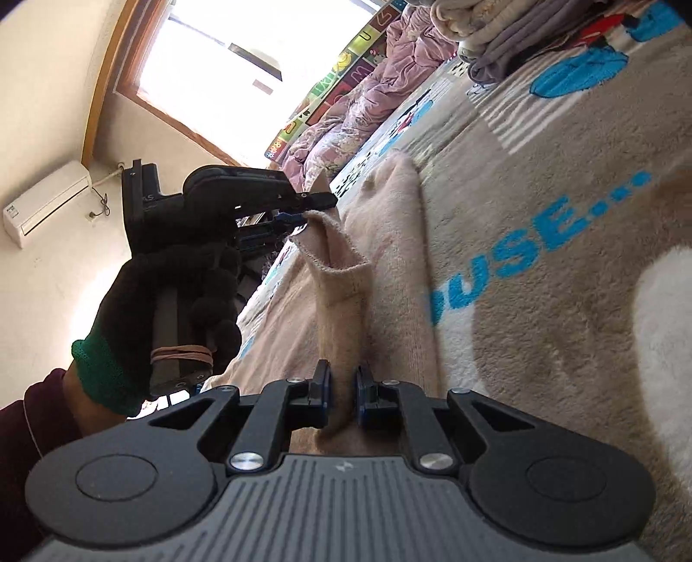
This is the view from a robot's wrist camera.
In terms of distance to the camera, which is greater: point (169, 149) or point (376, 123)?
point (169, 149)
what is distance of point (174, 100) to the camera
I need it in centimetres. A rough figure will do. Spell it out.
one hundred seventy-nine centimetres
What is the depth value of point (116, 257)? I need it in centimetres. A rough figure will do. Spell it out.
one hundred ninety-one centimetres
What's the length of the vector from point (68, 255) to point (358, 96)? I need it in centimetres. A rough figure will do. Spell it out.
two hundred fifteen centimetres
Which of these two is further from the camera: point (358, 96), point (432, 130)?
point (358, 96)
What depth does the camera see point (68, 255) at? I need it in centimetres. A rough figure will do. Spell it out.
one hundred sixty-four centimetres
How far from point (116, 257) is point (169, 149)? I need it in centimetres. A rough figure will do. Spell it out.
eighty-nine centimetres
